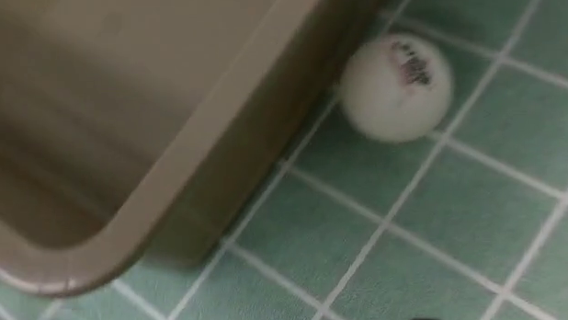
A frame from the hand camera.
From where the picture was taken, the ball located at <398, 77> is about 28.7cm away.
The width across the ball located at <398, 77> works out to 3.8cm.
